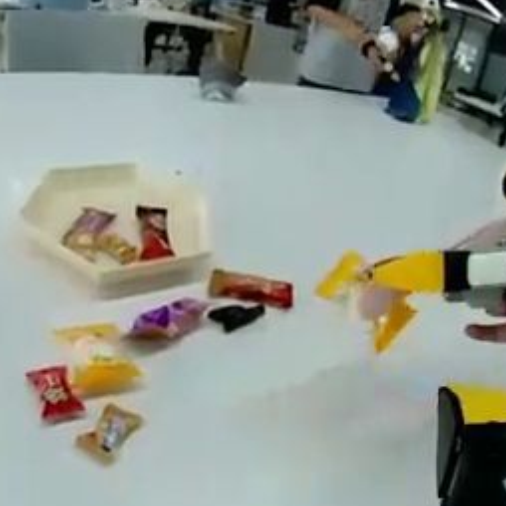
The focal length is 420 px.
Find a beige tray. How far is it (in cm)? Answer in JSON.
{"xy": [100, 186], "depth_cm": 52.0}
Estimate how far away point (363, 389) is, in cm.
32.0
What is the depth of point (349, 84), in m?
1.557
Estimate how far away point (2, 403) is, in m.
0.250
